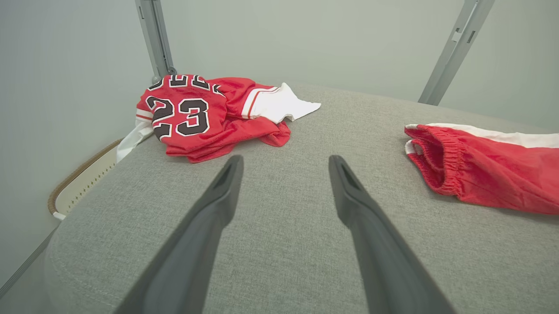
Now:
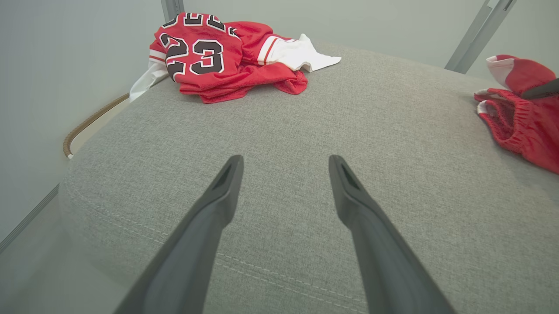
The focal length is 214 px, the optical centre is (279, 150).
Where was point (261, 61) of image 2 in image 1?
[245, 115]
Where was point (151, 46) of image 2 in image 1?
[137, 105]
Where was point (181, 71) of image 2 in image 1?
[168, 134]
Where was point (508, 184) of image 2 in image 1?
[488, 224]
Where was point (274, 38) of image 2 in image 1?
[257, 91]
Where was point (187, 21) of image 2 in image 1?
[172, 82]
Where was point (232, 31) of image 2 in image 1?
[216, 89]
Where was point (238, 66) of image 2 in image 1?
[223, 122]
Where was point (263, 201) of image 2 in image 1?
[252, 267]
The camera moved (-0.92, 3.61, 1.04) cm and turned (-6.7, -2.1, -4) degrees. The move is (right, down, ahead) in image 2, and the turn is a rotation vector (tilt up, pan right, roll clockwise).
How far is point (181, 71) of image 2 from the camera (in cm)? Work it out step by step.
Match in image 1: (168, 134)
Lens distortion: small
Corrected for the turn = (168, 134) rotated by (6.7, 2.1, 4) degrees = (178, 102)
Shift in y = 102 − 71 = 31 px
Pixels from centre = 102 − 150 = -48 px
Depth = (focal length × move down − pixels from centre × move ahead) / shift = (214 × 3.61 − (-48) × 1.04) / 31 = (772.54 − (-49.92)) / 31 = 822.46 / 31 = 26.5 cm
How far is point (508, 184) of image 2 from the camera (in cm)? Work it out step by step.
Match in image 1: (488, 224)
Lens distortion: too large to triangulate
Estimated depth ≈ 21.7 cm
